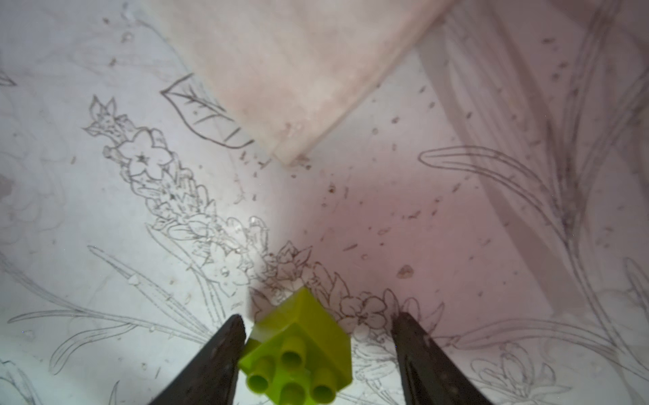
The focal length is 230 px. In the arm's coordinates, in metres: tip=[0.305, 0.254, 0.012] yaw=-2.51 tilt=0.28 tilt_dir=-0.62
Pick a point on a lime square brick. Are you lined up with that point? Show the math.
Lime square brick: at (298, 350)
Where the gripper would land: (320, 328)
Gap right in the image ≈ -0.006 m
Gap up in the image ≈ 0.007 m (as if seen from straight overhead; perspective puts the point's pixel below the landing spot)
Image right, in the arm's axes = (cos(yaw), sin(yaw)) = (cos(-2.51), sin(-2.51)) = (-0.807, -0.590)
Image up, in the arm's axes = (-sin(yaw), cos(yaw)) = (0.590, -0.807)
Move = gap right × image right + gap up × image up = -0.006 × (-0.807, -0.590) + 0.007 × (0.590, -0.807) = (0.009, -0.002) m
Goal = tip + move = (0.305, 0.254) + (0.009, -0.002) = (0.314, 0.252) m
Distance to move = √(0.009² + (-0.002)²) = 0.009 m
Lined up (within 0.02 m)? 0.009 < 0.02, so yes
